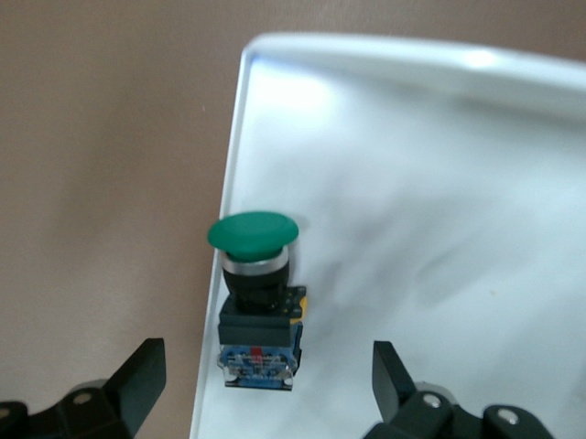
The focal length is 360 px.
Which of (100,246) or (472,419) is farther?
(100,246)

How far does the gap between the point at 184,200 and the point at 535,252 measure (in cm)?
23.2

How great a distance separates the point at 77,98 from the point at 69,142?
3.2cm

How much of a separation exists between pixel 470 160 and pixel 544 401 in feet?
0.557

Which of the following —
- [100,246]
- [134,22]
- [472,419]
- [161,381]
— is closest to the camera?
[472,419]

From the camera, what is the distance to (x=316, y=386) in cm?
25.6

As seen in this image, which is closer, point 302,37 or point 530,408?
point 302,37

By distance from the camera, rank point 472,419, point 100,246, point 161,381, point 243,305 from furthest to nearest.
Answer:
point 100,246
point 243,305
point 161,381
point 472,419

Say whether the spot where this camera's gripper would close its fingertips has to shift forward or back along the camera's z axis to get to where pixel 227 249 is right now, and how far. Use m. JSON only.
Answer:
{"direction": "forward", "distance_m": 0.024}

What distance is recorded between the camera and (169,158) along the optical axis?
24.5 centimetres

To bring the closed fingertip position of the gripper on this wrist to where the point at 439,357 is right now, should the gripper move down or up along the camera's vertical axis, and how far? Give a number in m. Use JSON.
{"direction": "down", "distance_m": 0.032}

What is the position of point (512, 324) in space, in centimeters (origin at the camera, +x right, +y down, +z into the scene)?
(14.0, 6.7, 22.7)

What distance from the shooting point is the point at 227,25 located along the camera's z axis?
216mm

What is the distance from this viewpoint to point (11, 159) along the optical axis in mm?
259

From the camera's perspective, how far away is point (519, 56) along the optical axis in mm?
201

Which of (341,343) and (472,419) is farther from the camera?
(341,343)

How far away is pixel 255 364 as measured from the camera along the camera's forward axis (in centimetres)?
20.4

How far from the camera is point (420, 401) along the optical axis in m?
0.104

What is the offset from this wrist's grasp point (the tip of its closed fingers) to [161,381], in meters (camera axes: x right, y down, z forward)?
(-0.045, 0.008, -0.017)

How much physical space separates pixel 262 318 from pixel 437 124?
0.150 metres

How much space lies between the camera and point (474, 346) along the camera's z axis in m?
0.233

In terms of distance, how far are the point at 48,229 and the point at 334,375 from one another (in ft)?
0.799

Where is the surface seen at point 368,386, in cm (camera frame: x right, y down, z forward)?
(5.2, 11.7, 24.9)

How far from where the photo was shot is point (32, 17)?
229 mm

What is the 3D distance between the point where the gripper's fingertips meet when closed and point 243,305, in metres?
0.041

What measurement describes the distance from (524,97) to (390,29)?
0.275ft

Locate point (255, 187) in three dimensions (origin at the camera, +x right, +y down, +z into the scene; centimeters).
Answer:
(-2.6, -2.2, 23.2)
